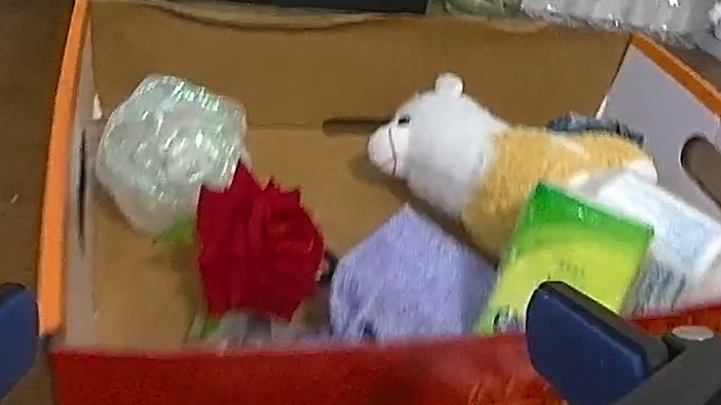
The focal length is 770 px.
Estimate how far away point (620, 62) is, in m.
0.448
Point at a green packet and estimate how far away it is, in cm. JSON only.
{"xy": [571, 261], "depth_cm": 26.4}
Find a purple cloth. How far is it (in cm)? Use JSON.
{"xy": [407, 282], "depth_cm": 30.6}
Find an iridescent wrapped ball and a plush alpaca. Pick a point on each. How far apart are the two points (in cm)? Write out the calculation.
Iridescent wrapped ball: pixel (171, 148), depth ~ 30.4 cm
Plush alpaca: pixel (484, 158), depth ~ 32.6 cm
Difference in the image plane ~ 13.2 cm
Depth difference = 32.6 - 30.4 = 2.2 cm
Total distance = sqrt(difference in the image plane**2 + depth difference**2) = sqrt(13.2**2 + 2.2**2) = 13.4 cm
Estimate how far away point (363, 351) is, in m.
0.191
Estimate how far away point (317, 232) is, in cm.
28.3
